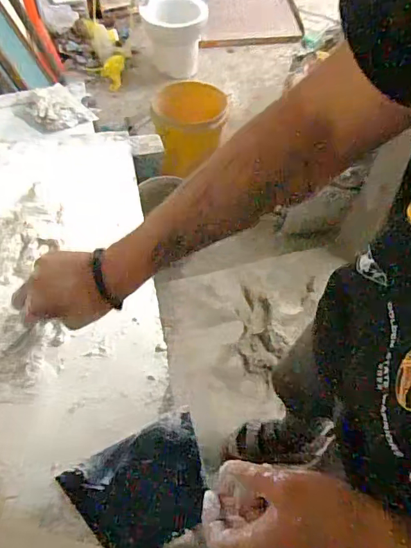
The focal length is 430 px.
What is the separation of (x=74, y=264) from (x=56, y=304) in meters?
0.04

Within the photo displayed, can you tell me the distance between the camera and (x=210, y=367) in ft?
4.45

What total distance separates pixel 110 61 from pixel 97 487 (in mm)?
2360

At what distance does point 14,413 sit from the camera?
0.44 m

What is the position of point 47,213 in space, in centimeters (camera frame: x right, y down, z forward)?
(-21.1, -8.0, 55.5)

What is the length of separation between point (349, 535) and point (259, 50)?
249.4 cm

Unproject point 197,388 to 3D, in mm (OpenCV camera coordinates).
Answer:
(-28, 344, 1327)

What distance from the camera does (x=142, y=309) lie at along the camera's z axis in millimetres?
525

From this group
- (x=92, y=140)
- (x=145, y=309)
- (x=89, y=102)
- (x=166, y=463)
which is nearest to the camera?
(x=166, y=463)

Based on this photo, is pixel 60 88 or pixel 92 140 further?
pixel 60 88

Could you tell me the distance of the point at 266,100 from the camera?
2.17 meters

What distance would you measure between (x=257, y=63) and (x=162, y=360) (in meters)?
2.19

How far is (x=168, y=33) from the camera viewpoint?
2227 millimetres

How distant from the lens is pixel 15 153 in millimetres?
670

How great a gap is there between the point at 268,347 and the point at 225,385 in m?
0.17

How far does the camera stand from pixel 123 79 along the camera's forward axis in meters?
2.28

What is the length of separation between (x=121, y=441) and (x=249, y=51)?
2.39 metres

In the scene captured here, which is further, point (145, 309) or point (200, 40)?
point (200, 40)

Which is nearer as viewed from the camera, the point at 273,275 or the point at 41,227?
the point at 41,227

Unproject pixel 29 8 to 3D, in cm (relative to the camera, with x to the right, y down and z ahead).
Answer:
(-90.4, -136.4, 208.5)

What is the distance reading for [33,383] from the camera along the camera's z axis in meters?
0.46

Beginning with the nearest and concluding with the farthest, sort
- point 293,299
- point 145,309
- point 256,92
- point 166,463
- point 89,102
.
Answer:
point 166,463
point 145,309
point 89,102
point 293,299
point 256,92

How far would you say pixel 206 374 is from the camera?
4.424 feet
